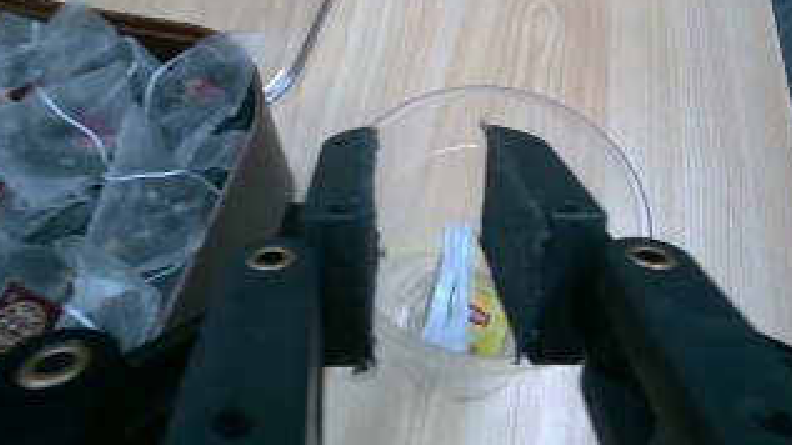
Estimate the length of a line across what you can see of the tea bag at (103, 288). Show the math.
Actual span: about 1.7 cm
Opposite edges: (84, 313), (124, 263)
Apparent span = sqrt((124 - 84)^2 + (313 - 263)^2) = 64 px
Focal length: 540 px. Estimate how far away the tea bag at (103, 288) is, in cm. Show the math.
Distance = focal length * actual span / apparent span = 540 * 1.7 / 64 = 14.3 cm
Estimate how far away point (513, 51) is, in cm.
27.2
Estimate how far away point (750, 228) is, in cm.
22.0
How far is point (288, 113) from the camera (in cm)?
25.7
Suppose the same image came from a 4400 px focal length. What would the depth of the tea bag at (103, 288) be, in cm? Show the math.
Distance = focal length * actual span / apparent span = 4400 * 1.7 / 64 = 116.9 cm
